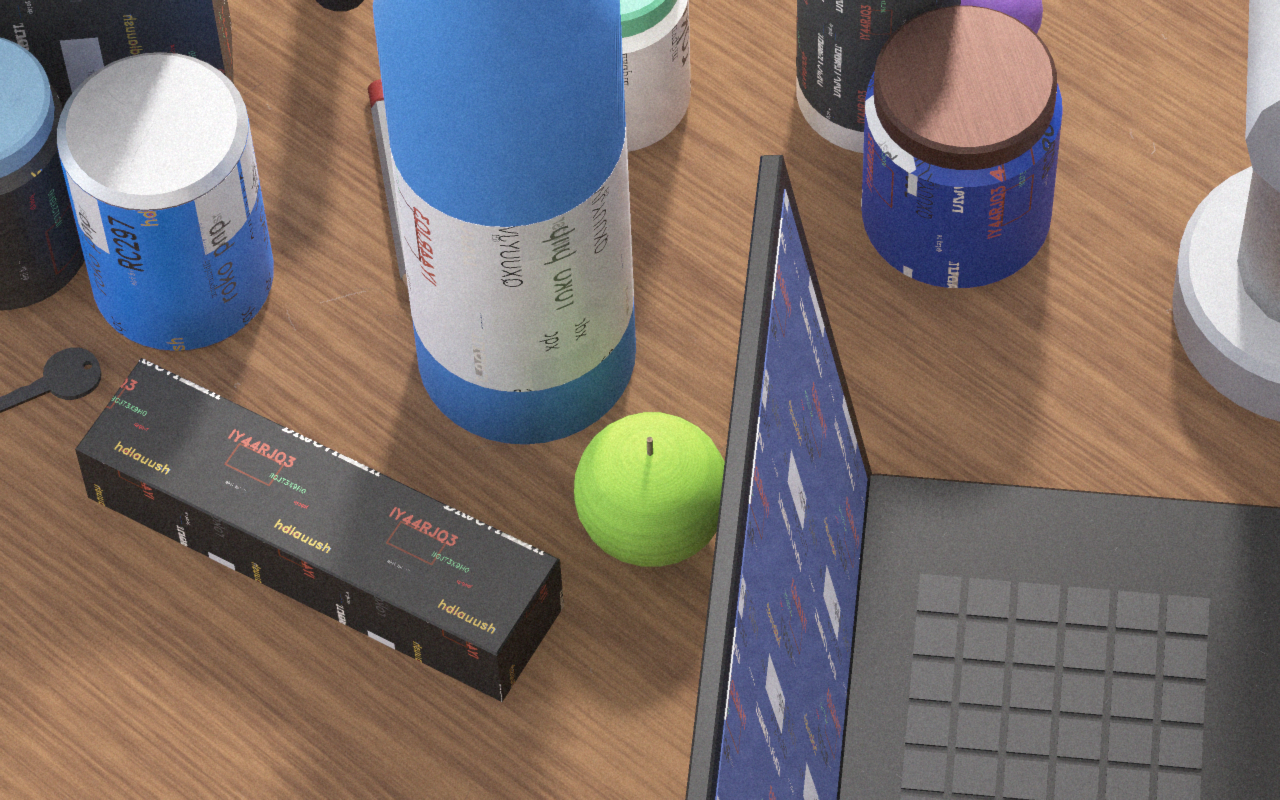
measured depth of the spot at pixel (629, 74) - 6 feet
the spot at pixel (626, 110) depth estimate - 6 feet
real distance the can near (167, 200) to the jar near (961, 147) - 1 foot
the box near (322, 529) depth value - 5 feet
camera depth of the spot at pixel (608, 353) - 5 feet
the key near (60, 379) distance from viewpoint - 6 feet
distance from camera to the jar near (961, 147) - 5 feet
